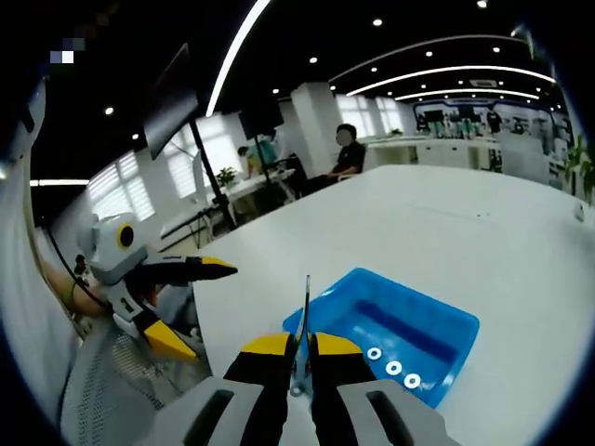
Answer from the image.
Looking through the camera, the point at (332, 163) is about 143.5 inches away.
The camera is separated from the point at (198, 252) by 24.6 inches.
In camera coordinates, the point at (346, 306) has a depth of 9.3 inches.
Straight-line distance, the point at (294, 141) to the point at (332, 163): 48.2 inches.
Comparing how far the point at (314, 217) and the point at (447, 336) are from the camera, the farther is the point at (314, 217).
distance from the point at (198, 252) to the point at (346, 306) is roughly 22.4 inches
Looking through the camera, the point at (299, 248) is about 17.5 inches away.
